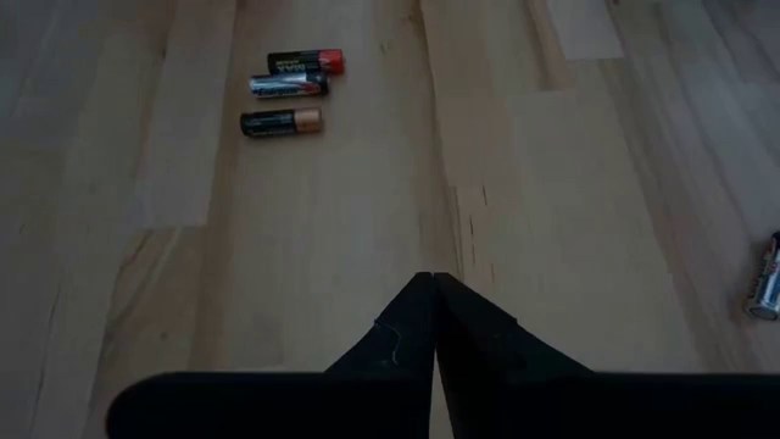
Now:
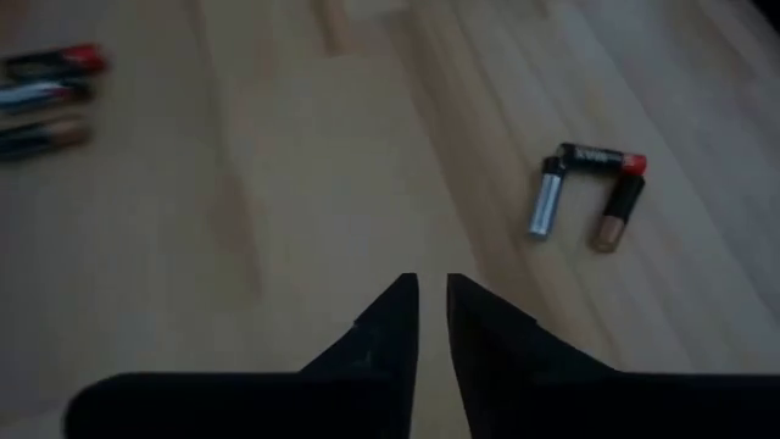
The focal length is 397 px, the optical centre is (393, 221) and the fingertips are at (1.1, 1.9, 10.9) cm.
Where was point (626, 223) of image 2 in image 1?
out of view
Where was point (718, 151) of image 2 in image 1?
out of view
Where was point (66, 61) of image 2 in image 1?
[318, 62]
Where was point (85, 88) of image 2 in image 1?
[326, 85]
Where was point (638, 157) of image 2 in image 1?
out of view
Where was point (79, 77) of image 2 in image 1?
[322, 75]
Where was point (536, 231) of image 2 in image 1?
[767, 307]
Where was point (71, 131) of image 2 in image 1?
[313, 121]
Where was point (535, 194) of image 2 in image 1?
[763, 268]
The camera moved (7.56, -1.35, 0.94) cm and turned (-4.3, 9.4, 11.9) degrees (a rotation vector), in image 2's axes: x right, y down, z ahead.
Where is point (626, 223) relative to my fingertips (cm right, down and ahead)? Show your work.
In image 1: out of view, so can't triangulate
Estimated depth ≈ 21.4 cm
Right of the camera = (x - centre x) × depth / focal length = (626 - 393) × 21.4 / 397 = 12.6 cm
Down from the camera = (y - centre y) × depth / focal length = (223 - 221) × 21.4 / 397 = 0.1 cm
Offset = (right, down, depth) - fingertips = (12.6, 0.1, 21.4) - (1.1, 1.9, 10.9) = (11.5, -1.8, 10.5) cm
Between the fingers? no
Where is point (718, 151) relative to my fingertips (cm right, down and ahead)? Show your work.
In image 1: out of view, so can't triangulate
Estimated depth ≈ 24.4 cm
Right of the camera ≈ 20.3 cm
Down from the camera ≈ -4.3 cm
Offset = (right, down, depth) - fingertips = (20.3, -4.3, 24.4) - (1.1, 1.9, 10.9) = (19.2, -6.2, 13.5) cm
Between the fingers? no
